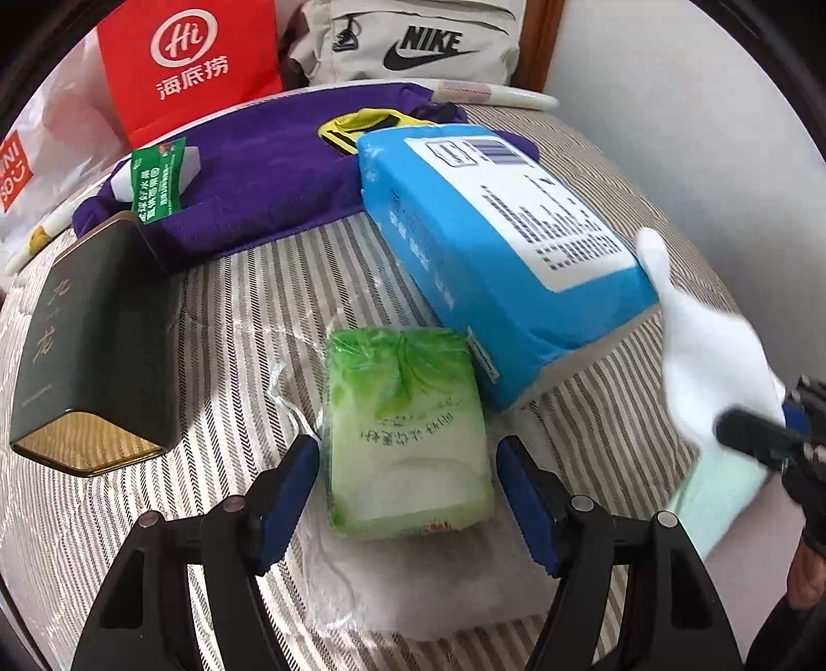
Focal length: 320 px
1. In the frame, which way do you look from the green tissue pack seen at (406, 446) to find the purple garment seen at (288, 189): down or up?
up
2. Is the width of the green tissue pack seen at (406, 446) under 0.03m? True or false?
false
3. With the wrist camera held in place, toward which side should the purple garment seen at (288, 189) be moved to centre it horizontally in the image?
right
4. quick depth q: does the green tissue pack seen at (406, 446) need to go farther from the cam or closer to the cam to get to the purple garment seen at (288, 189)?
farther
